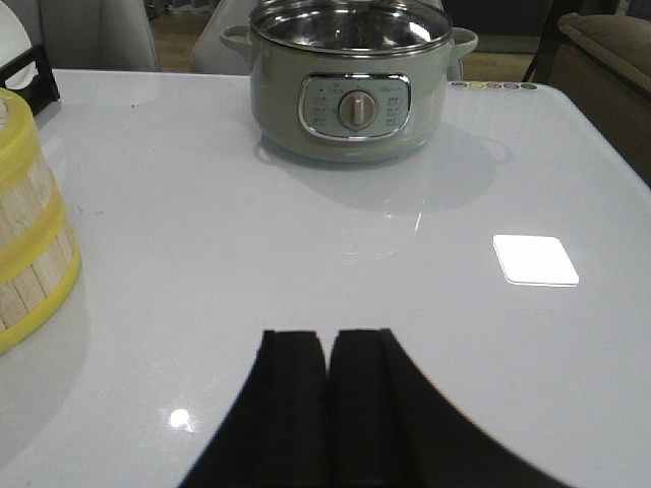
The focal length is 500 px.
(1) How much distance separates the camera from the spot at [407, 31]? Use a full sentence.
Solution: From the viewpoint of this photo, the spot at [407, 31] is 62 centimetres away.
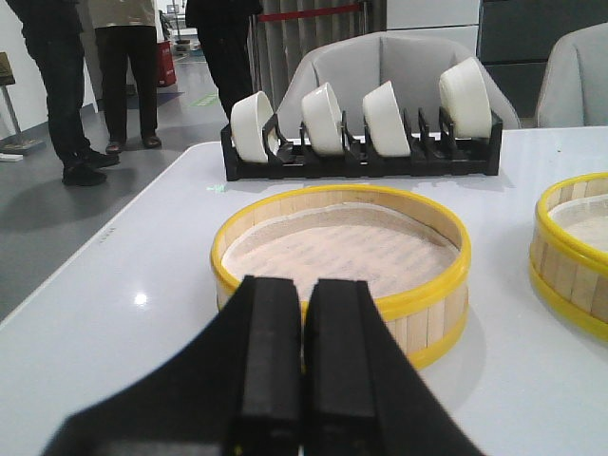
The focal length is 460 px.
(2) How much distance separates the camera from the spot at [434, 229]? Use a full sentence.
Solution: From the viewpoint of this photo, the spot at [434, 229] is 45 centimetres away.
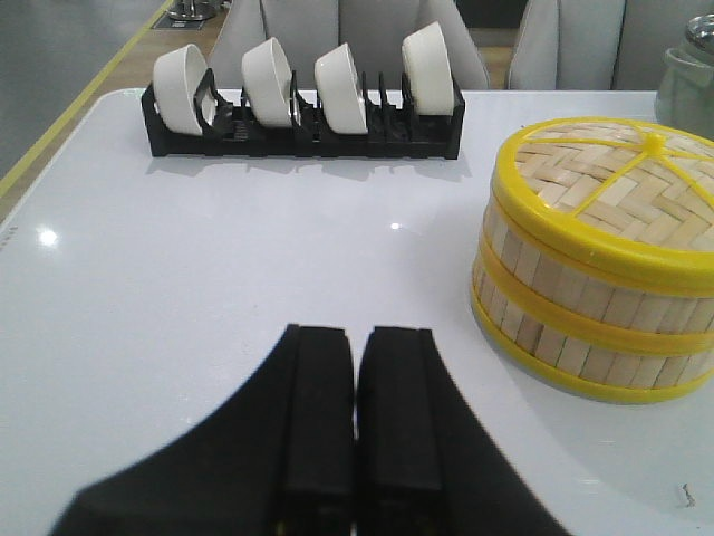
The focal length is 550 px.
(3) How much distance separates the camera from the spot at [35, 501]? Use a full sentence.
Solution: From the viewpoint of this photo, the spot at [35, 501] is 36 centimetres away.
